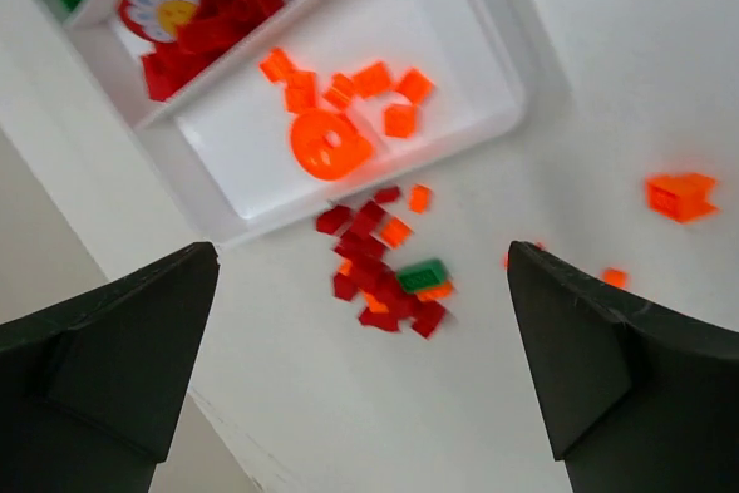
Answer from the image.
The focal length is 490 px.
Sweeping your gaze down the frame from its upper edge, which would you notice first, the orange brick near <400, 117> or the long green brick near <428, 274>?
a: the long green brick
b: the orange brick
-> b
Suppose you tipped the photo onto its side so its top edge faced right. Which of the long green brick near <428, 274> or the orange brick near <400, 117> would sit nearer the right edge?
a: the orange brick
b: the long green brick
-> a
